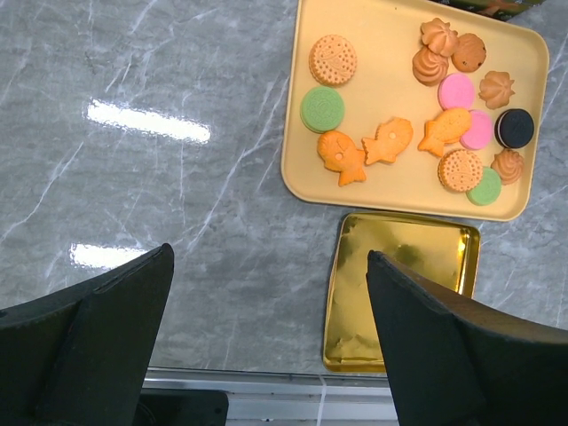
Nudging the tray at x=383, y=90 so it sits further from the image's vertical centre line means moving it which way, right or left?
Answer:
Right
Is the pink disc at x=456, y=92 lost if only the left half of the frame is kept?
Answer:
Yes
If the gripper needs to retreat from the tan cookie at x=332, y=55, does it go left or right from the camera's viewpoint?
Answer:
Left
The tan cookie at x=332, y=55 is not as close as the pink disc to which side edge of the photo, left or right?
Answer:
Right
